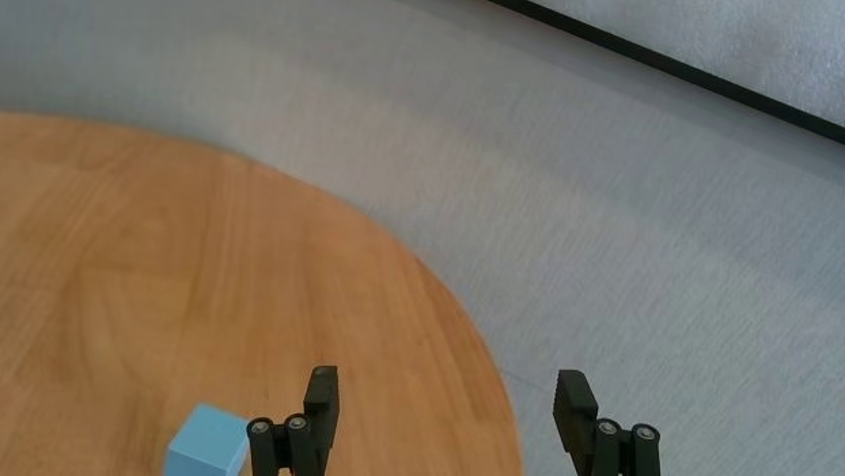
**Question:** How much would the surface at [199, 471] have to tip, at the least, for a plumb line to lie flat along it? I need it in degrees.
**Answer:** 1 degree.

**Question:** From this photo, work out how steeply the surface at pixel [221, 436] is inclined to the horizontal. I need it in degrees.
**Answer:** 0 degrees.

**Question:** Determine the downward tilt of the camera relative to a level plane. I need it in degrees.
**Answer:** 26 degrees.

